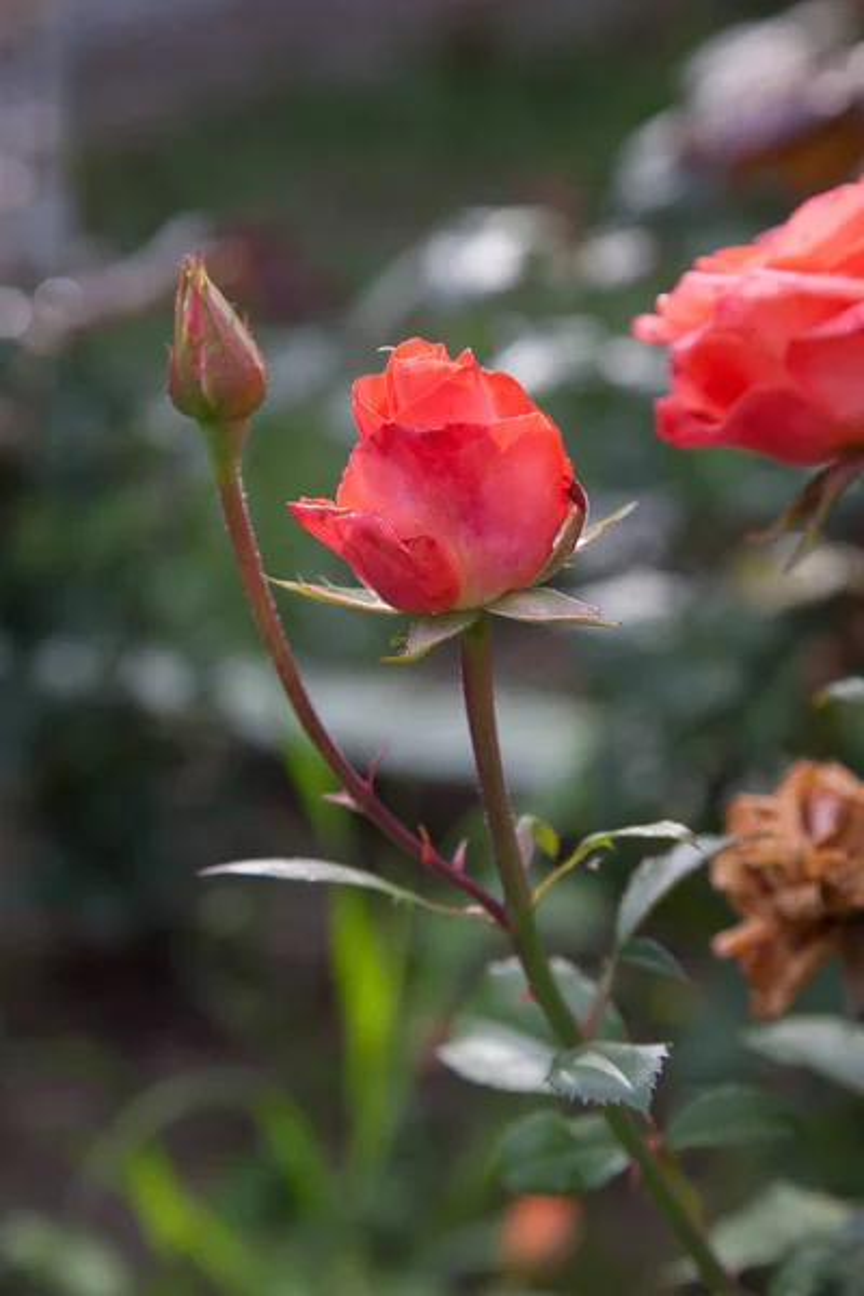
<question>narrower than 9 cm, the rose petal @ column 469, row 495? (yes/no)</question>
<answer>Yes</answer>
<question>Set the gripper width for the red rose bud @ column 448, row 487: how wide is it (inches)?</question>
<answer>1.9 in</answer>
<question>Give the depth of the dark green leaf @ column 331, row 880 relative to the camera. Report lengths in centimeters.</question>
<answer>48.5 cm</answer>
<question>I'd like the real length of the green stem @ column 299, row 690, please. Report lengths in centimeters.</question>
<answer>10.5 cm</answer>
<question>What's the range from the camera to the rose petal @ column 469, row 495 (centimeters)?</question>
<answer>46.3 cm</answer>
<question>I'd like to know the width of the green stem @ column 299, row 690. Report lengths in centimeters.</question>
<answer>0.4 cm</answer>
